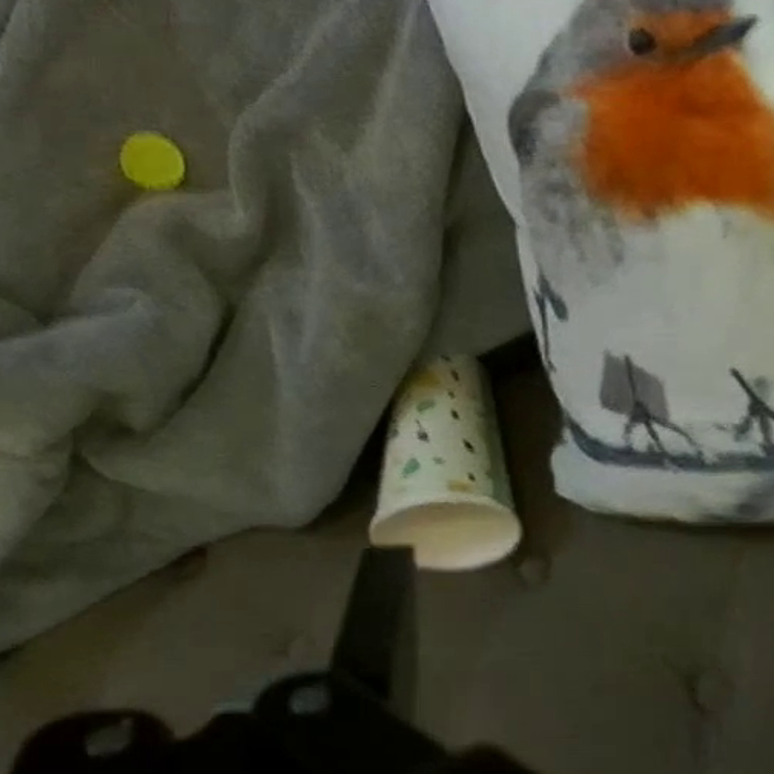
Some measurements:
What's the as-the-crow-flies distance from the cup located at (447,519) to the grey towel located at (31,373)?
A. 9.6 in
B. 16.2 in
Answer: A
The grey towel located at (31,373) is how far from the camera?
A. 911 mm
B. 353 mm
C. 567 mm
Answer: C
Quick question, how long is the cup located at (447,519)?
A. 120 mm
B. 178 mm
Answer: A
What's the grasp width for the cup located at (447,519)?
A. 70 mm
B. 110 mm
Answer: A
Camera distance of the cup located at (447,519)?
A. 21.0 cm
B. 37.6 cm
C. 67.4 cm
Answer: C
